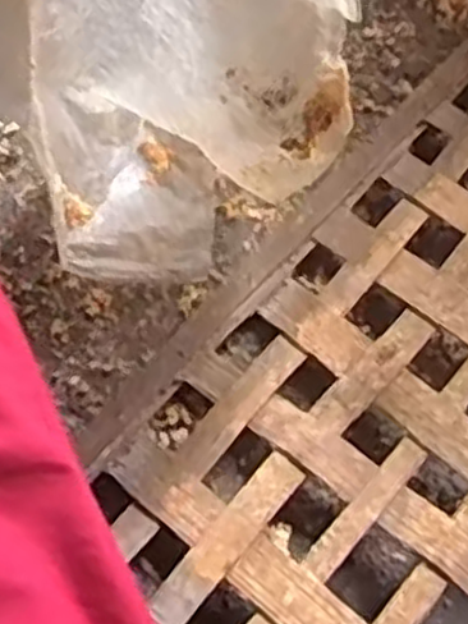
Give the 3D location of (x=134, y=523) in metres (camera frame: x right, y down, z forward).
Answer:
(-0.067, 0.147, 0.660)

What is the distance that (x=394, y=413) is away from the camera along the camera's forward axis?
645mm

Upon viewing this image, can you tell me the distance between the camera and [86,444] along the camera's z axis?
2.232 ft

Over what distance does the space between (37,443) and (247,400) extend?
1.222ft

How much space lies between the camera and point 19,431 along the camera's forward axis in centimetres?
30.1

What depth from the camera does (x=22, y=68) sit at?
0.464m

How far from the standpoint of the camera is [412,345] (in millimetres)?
660

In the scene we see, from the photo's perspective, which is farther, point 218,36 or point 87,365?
point 87,365

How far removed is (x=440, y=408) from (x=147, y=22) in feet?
1.097

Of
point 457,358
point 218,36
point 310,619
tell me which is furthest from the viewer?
point 457,358

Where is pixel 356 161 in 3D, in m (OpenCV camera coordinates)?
(0.100, -0.123, 0.723)

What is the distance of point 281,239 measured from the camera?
703mm

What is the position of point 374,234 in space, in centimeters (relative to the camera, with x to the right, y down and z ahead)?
(11.0, -6.1, 69.7)

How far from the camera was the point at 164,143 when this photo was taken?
0.752 meters

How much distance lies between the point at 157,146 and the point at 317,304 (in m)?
0.196

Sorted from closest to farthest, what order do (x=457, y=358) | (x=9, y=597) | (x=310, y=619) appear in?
(x=9, y=597) → (x=310, y=619) → (x=457, y=358)

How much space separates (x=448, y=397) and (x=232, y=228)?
22.0 cm

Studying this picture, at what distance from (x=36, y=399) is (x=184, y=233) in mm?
403

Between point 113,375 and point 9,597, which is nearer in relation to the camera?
point 9,597

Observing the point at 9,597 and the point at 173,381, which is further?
the point at 173,381

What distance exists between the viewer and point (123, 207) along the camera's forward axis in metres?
0.715

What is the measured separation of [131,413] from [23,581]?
387 mm

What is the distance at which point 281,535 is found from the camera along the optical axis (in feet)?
2.134
